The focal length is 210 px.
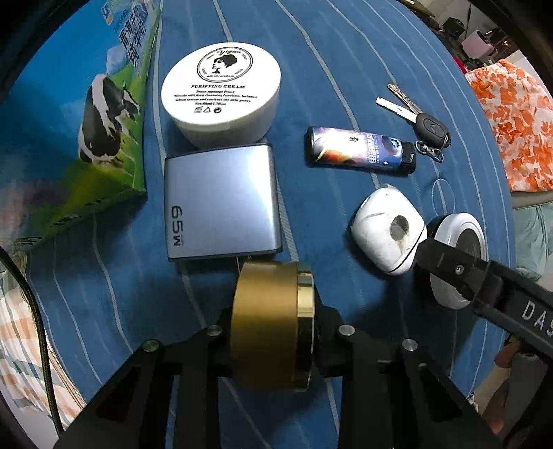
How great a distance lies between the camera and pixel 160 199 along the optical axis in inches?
4.41

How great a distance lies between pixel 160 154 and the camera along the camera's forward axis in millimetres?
112

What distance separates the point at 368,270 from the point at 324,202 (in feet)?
0.17

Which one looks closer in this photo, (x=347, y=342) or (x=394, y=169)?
(x=347, y=342)

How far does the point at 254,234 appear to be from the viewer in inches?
3.61

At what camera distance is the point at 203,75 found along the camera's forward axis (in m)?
0.08

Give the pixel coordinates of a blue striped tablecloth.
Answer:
[346,52]

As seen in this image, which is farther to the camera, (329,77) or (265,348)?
(329,77)

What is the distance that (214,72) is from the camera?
8.2 centimetres

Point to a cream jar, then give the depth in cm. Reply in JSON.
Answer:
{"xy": [221, 93], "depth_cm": 8.3}

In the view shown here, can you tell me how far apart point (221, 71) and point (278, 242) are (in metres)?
0.09

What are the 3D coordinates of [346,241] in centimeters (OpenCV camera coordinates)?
(4.1, 0.5, 12.2)

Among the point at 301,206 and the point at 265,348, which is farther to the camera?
the point at 301,206

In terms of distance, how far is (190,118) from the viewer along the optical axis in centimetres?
8.2

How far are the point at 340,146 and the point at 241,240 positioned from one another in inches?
3.16

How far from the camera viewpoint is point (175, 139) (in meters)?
0.11

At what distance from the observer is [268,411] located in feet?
0.38

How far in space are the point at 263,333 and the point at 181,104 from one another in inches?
4.28

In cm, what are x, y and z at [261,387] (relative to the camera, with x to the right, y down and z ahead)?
(-0.7, 6.2, 7.0)
